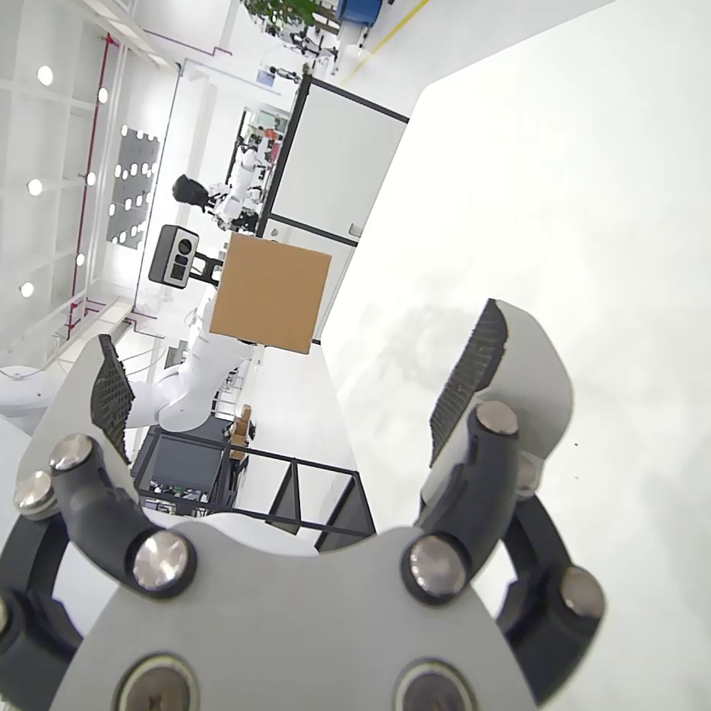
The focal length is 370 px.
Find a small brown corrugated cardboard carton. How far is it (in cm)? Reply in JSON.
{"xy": [270, 290], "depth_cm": 28.1}
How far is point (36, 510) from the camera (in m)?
0.075
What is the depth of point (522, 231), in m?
0.343
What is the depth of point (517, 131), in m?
0.388
